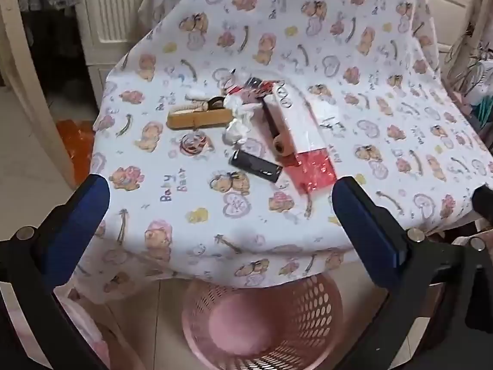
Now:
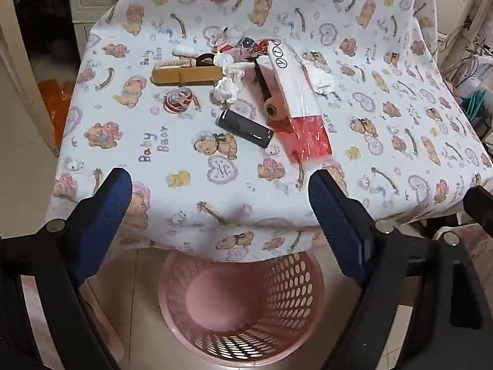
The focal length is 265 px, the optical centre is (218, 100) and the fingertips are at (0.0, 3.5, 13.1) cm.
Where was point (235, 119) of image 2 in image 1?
[246, 158]
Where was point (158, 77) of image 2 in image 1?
[173, 122]
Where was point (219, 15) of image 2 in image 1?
[226, 58]
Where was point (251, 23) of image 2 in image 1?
[256, 63]
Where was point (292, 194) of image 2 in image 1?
[301, 223]
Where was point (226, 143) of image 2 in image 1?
[239, 181]
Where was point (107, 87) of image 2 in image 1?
[127, 134]
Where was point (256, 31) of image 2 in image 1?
[262, 71]
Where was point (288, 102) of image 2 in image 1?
[293, 139]
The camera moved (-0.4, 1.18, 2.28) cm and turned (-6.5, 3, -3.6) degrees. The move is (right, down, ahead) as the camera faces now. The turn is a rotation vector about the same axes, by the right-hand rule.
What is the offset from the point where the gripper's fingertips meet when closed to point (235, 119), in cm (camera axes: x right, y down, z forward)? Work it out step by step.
Match in image 1: (246, 158)
Lens distortion: small
Without the rotation = (246, 158) rotated by (6.5, -3, 3.6) degrees = (229, 128)
Disparity in y = 128 - 119 = 9 px, too small to triangulate
Depth by eye: about 23.2 cm
Right of the camera = (x - centre x) * depth / focal length = (235 - 218) * 23.2 / 265 = 1.5 cm
Down from the camera = (y - centre y) * depth / focal length = (119 - 100) * 23.2 / 265 = 1.7 cm
Offset = (right, down, depth) - fingertips = (1.5, 1.7, 23.2) - (0.0, 3.5, 13.1) = (1.5, -1.8, 10.1) cm
Between the fingers? no
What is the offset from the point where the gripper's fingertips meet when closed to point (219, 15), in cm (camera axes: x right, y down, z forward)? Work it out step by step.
Match in image 1: (226, 58)
Lens distortion: too large to triangulate
Depth by eye: about 33.7 cm
Right of the camera: about 0.1 cm
Down from the camera: about -11.2 cm
Offset = (right, down, depth) - fingertips = (0.1, -11.2, 33.7) - (0.0, 3.5, 13.1) = (0.1, -14.7, 20.6) cm
Between the fingers? no
